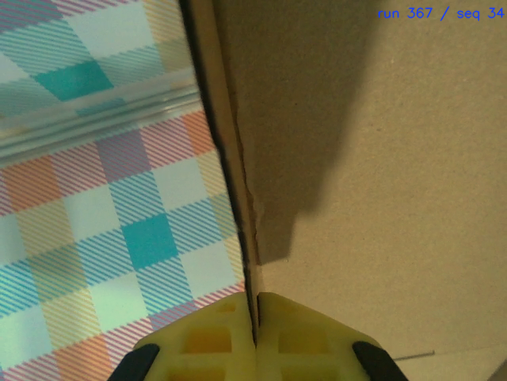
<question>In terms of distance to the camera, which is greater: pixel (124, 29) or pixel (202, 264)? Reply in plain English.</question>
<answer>Pixel (202, 264), I'd say.</answer>
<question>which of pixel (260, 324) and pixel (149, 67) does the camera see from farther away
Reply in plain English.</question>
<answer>pixel (149, 67)</answer>
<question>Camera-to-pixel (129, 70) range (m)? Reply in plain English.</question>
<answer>0.488 m, roughly.</answer>
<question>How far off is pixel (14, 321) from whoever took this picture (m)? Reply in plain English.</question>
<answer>0.553 m or so.</answer>
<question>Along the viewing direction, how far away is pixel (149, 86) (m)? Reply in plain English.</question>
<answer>About 0.555 m.</answer>
